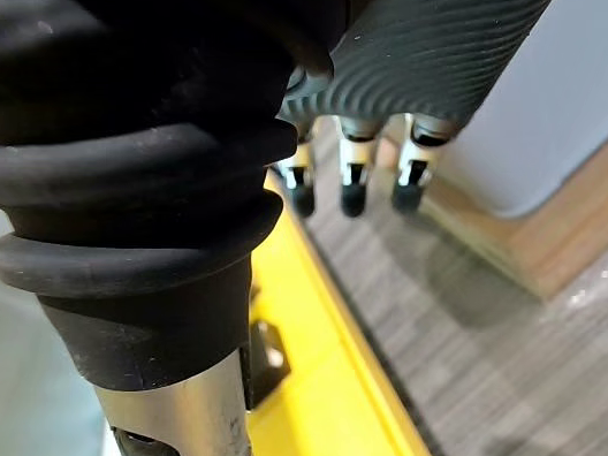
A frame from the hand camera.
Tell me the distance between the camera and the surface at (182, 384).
Approximately 0.070 m
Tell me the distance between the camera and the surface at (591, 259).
Approximately 0.466 m
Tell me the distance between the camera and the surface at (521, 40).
Approximately 0.090 m
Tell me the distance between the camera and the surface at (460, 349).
Approximately 0.537 m
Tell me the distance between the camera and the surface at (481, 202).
Approximately 0.332 m
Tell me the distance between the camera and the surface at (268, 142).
Approximately 0.062 m
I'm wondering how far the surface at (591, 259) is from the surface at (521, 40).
Approximately 0.513 m
